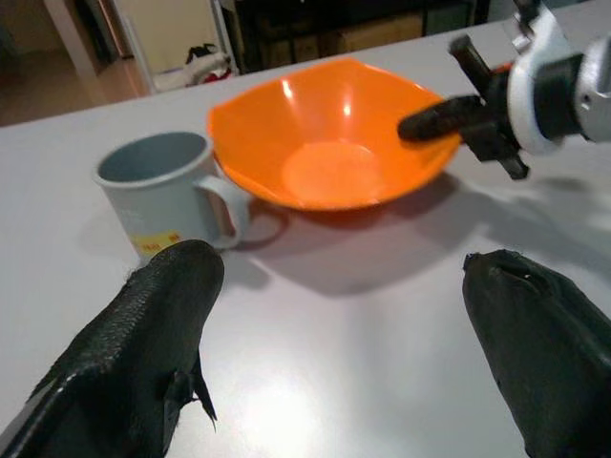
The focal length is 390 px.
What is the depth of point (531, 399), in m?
0.07
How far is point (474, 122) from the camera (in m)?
0.26
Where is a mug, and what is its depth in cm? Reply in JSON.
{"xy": [158, 180], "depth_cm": 24.5}
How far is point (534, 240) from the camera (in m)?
0.28
